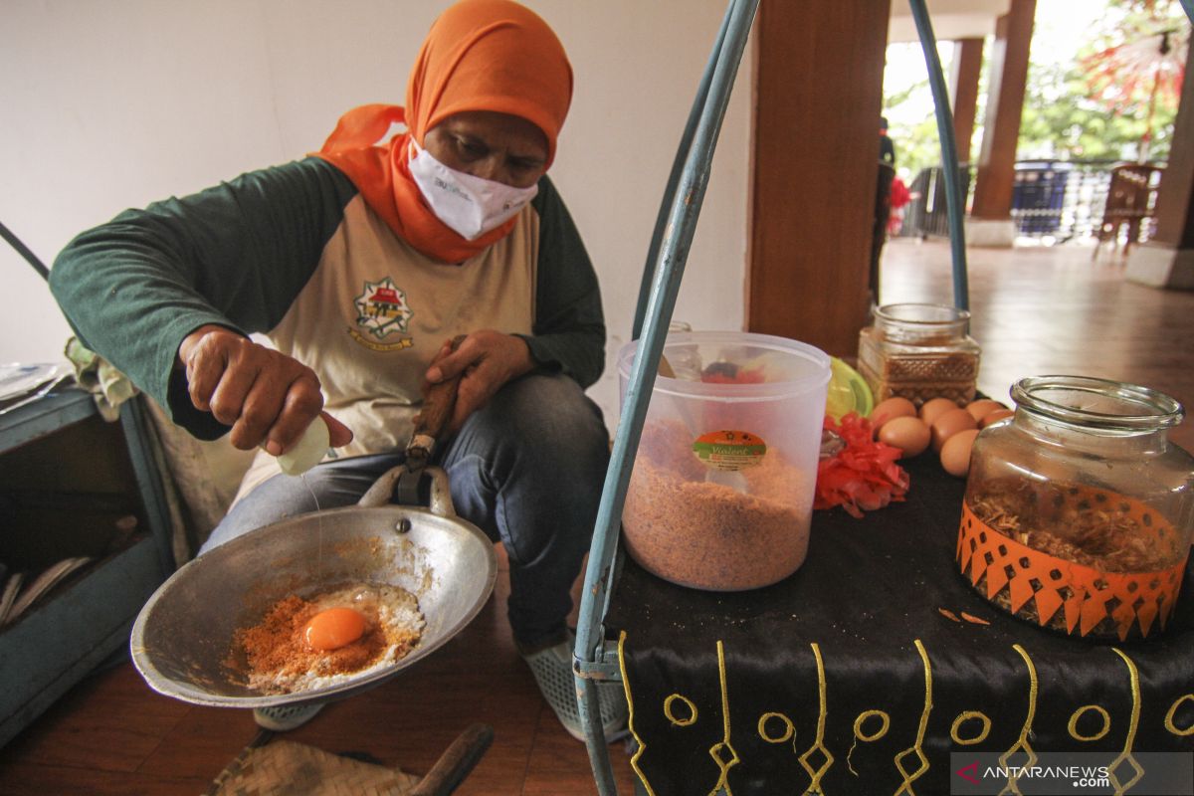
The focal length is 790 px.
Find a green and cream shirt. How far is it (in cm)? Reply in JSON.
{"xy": [322, 292], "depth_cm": 87.0}
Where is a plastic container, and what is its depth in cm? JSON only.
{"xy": [727, 459], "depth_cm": 56.1}
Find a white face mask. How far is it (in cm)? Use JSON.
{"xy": [466, 196], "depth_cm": 83.2}
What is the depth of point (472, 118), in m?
0.803
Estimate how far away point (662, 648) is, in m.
0.538
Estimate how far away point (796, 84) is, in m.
1.162
